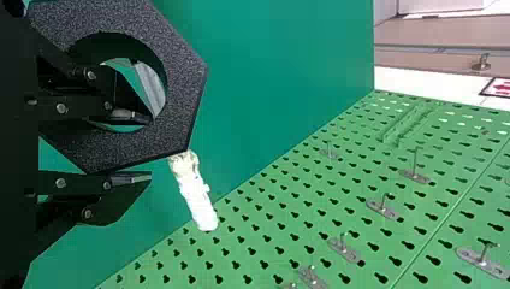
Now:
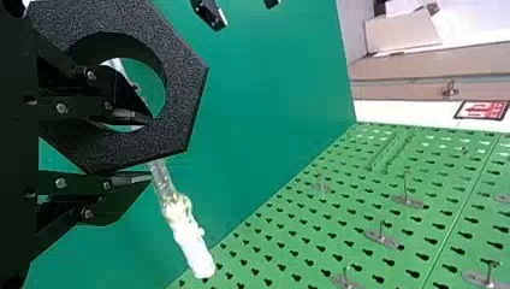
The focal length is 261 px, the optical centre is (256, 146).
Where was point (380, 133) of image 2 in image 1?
[397, 104]
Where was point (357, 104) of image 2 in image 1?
[378, 70]
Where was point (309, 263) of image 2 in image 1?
[308, 225]
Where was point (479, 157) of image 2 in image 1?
[498, 138]
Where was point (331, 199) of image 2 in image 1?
[337, 166]
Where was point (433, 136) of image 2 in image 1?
[453, 112]
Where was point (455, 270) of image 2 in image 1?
[450, 246]
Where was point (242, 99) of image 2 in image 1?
[257, 55]
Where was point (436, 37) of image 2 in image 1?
[477, 2]
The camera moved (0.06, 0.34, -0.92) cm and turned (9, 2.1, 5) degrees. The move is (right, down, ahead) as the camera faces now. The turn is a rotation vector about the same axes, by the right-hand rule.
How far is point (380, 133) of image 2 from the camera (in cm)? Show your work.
Same point in image 1: (397, 104)
Lens distortion: small
Corrected for the turn = (397, 104) rotated by (-9, -2.1, -5) degrees = (380, 134)
Disparity in y = 134 - 133 = 1 px, too small to triangulate
Depth by eye ≈ 106.0 cm
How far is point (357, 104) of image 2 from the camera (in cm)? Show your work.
Same point in image 1: (378, 70)
Lens distortion: small
Corrected for the turn = (378, 70) rotated by (-9, -2.1, -5) degrees = (358, 104)
Disparity in x = 358 - 357 = 1 px, too small to triangulate
Depth by eye ≈ 168.0 cm
